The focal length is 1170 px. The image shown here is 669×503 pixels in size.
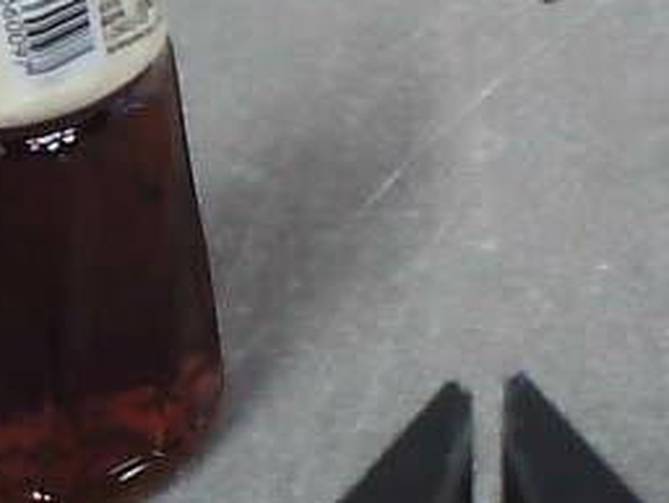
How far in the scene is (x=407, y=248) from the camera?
32.6cm

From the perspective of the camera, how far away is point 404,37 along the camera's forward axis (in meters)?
0.42

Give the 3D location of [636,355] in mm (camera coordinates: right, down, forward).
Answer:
(75, 26, 289)

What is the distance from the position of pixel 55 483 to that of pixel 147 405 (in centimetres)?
2.3

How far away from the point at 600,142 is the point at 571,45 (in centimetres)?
6.2

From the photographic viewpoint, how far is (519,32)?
1.371 feet

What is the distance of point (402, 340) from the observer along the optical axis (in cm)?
29.9

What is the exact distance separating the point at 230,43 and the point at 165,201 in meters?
0.20

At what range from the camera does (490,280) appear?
1.032ft

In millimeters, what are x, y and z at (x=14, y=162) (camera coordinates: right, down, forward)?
(-54, -15, 207)

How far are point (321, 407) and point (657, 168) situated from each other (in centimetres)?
13.6

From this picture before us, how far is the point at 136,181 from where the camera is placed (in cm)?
22.3

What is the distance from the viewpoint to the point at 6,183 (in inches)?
8.23

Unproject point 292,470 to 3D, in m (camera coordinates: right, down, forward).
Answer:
(-0.009, 0.048, 0.270)

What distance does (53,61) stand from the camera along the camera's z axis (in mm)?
198

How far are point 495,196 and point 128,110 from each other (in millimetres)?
154

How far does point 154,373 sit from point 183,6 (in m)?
0.22

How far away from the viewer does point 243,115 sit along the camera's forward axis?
381 millimetres
